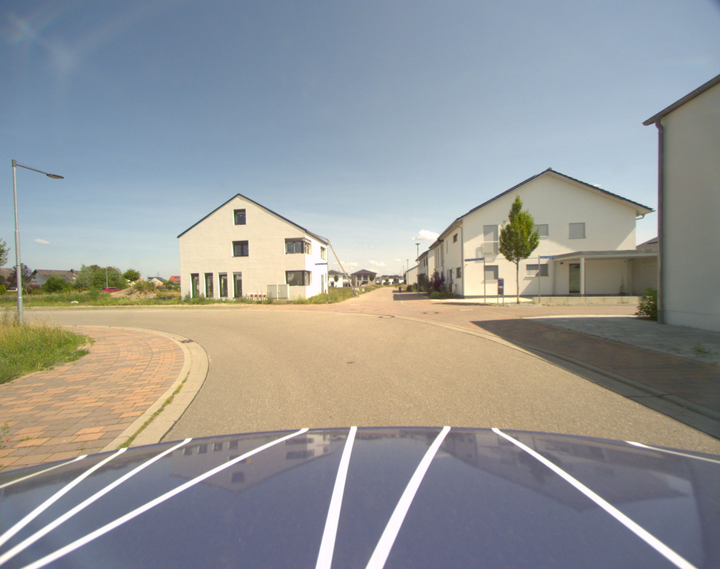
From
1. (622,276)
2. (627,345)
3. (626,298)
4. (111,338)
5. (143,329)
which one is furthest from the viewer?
(622,276)

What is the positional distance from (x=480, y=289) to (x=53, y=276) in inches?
4422

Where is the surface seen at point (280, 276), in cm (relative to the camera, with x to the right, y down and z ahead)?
(-701, -67, 2385)

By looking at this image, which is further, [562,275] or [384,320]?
[562,275]

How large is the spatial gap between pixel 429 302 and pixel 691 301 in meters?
12.8

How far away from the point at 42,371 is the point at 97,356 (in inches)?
64.9

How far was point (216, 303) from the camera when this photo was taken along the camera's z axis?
69.9 feet

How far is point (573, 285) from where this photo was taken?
20499 mm

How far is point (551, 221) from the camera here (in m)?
20.4

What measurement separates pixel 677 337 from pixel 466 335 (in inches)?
193

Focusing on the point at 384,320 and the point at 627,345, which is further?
the point at 384,320

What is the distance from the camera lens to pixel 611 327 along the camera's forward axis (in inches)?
335

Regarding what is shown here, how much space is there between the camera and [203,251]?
2467cm

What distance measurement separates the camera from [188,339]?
363 inches

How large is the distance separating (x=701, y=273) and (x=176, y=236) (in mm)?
31446

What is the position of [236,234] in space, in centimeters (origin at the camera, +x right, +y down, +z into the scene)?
(-1102, -439, 2429)

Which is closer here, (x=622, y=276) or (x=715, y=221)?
(x=715, y=221)

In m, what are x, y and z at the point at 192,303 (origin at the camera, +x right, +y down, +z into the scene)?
(-12.71, 1.43, 20.44)

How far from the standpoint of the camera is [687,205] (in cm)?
750

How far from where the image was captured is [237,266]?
24315 millimetres

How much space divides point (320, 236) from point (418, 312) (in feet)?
55.6

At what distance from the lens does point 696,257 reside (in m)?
7.25

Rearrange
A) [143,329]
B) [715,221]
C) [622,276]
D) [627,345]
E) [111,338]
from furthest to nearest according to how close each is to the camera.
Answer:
[622,276]
[143,329]
[111,338]
[715,221]
[627,345]
